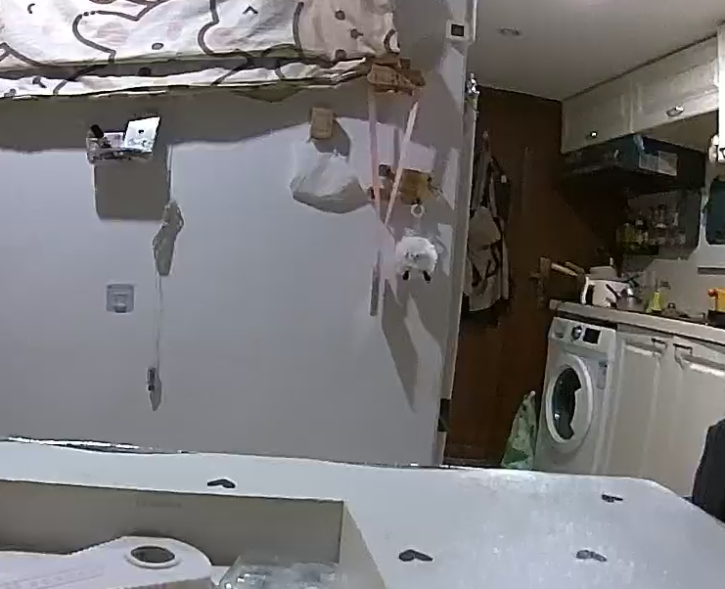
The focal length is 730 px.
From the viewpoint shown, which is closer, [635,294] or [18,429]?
[18,429]

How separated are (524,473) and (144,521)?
1.610 feet

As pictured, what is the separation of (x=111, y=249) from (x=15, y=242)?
20.8 cm

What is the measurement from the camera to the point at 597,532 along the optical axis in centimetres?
64.2

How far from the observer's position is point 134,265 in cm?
142.4

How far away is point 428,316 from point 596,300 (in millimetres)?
1947

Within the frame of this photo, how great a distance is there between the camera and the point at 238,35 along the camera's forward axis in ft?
4.57

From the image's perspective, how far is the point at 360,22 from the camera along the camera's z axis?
140.8 centimetres

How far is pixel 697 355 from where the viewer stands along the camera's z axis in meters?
2.31

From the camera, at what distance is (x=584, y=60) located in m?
3.00

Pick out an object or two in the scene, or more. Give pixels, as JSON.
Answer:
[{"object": "shallow white tray", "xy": [370, 581]}, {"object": "clear plastic packet", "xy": [286, 583]}]

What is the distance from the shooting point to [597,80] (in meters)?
3.24

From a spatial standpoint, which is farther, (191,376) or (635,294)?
(635,294)

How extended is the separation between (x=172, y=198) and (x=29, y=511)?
1.02 meters

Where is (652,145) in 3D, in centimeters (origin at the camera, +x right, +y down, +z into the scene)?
(129.1, -70.3, 304.6)

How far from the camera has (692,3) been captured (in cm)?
215.0

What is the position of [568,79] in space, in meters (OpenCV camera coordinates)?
(0.998, -1.060, 3.333)

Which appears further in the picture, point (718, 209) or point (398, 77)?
point (718, 209)
